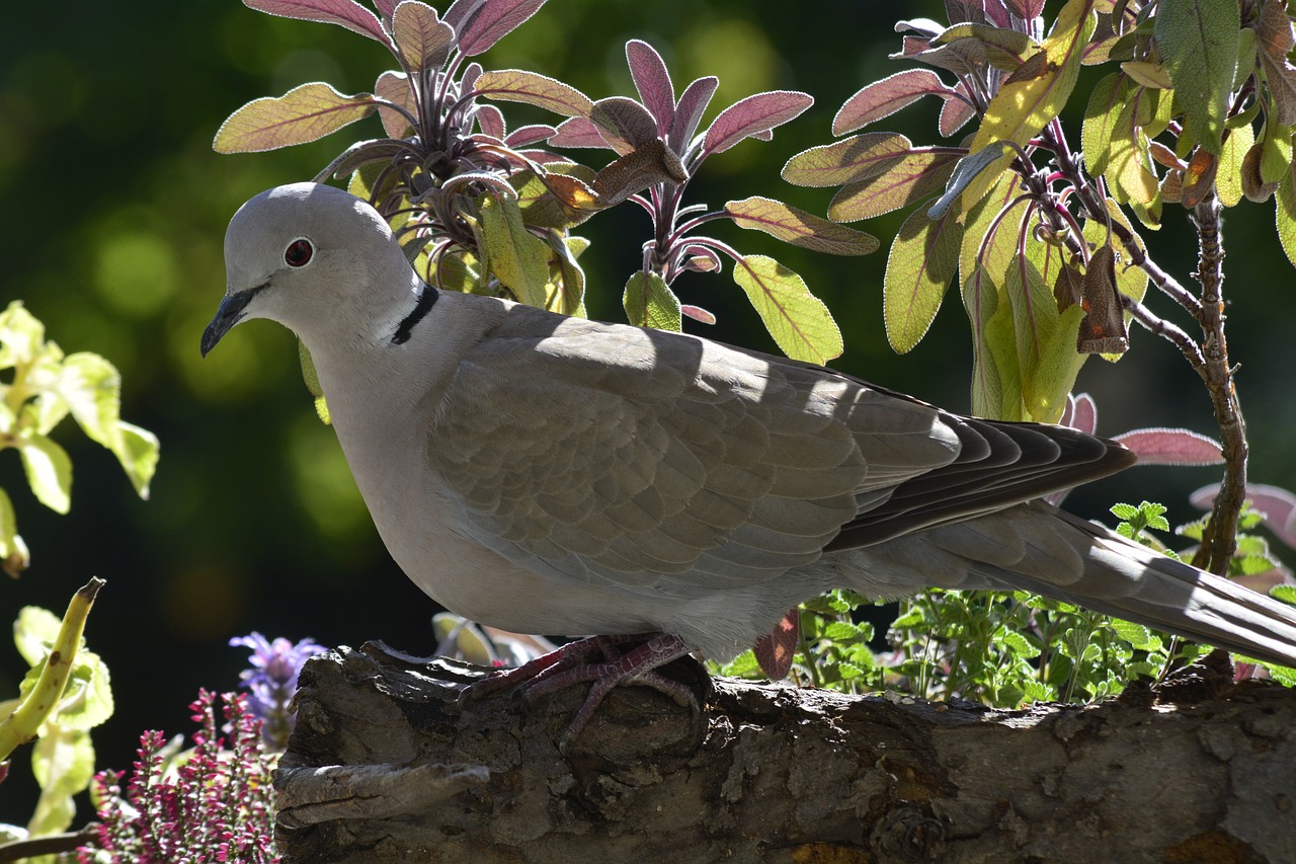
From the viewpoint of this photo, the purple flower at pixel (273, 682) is 55.0 cm away.
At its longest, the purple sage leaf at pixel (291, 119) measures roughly 4.6 cm.
